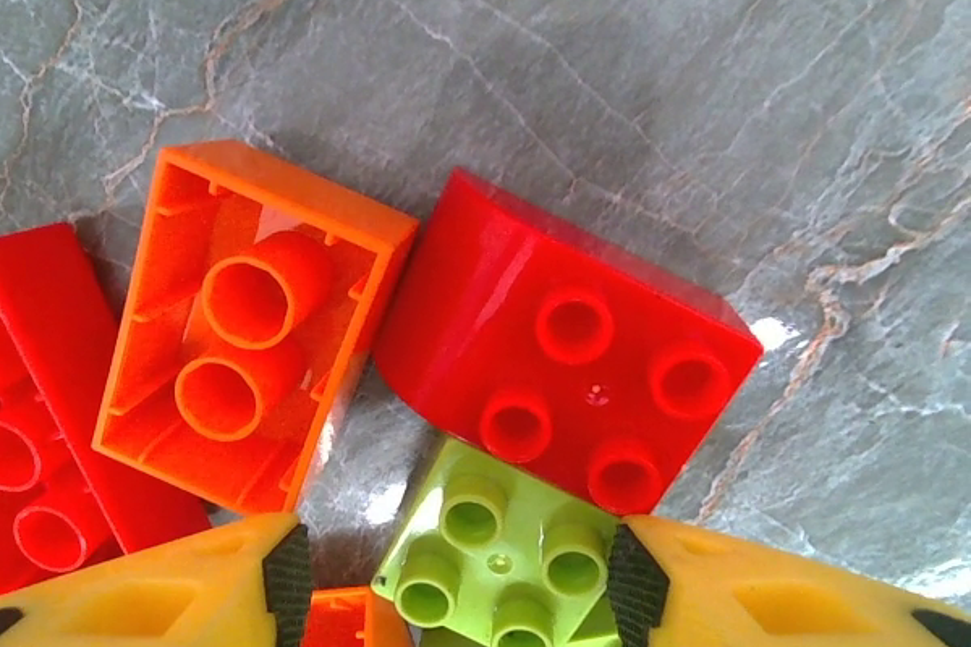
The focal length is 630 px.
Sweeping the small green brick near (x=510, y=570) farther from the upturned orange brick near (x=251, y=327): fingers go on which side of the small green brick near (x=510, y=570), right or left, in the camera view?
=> Left
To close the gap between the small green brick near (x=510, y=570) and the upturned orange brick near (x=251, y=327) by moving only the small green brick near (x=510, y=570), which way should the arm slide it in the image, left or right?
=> Left
